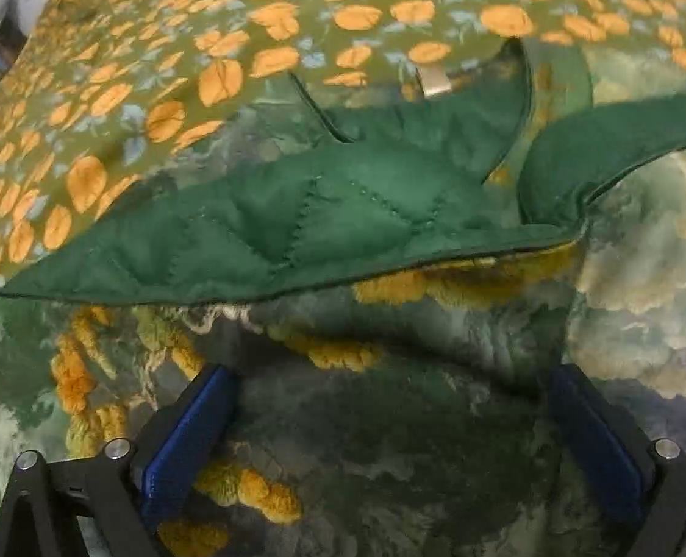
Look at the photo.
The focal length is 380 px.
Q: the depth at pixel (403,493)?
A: 8.9 centimeters
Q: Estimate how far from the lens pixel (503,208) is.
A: 13.3 centimeters
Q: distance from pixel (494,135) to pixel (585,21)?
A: 21.2 centimeters
